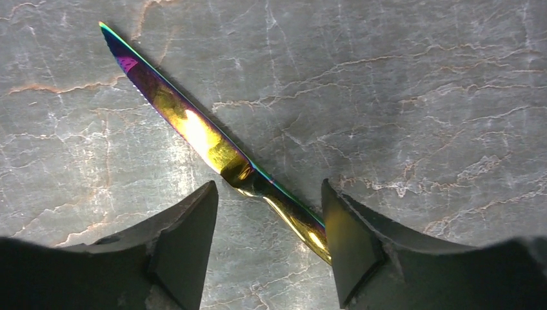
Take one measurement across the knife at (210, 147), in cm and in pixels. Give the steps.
Actual span ≈ 2.0 cm
Edges: (201, 158), (224, 133)
Span in pixels = √((224 - 201)² + (158 - 133)²) = 34 px
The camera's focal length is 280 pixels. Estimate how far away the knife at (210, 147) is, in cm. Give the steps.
Depth = focal length · actual span / span in pixels = 280 · 2.0 / 34 = 16.5 cm
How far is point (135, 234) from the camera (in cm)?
7.9
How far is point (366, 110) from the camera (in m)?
0.145
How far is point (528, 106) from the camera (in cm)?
13.6
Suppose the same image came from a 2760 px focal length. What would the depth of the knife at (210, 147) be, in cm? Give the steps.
Depth = focal length · actual span / span in pixels = 2760 · 2.0 / 34 = 162.4 cm
